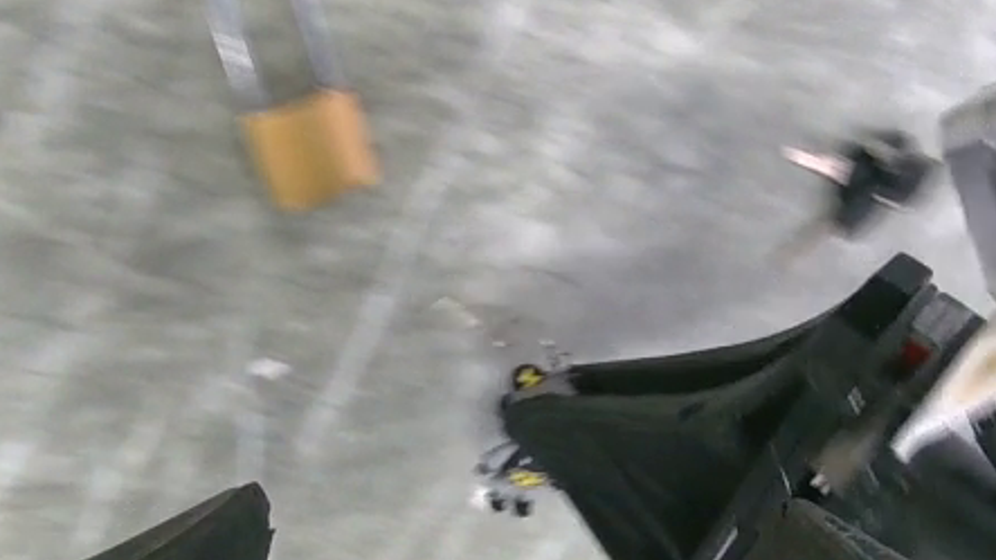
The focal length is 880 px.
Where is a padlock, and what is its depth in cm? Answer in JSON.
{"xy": [309, 142], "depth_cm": 23.5}
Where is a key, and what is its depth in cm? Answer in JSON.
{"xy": [882, 169], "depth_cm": 39.4}
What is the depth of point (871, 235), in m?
0.426
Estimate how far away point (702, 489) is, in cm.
22.8
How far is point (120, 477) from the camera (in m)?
0.253
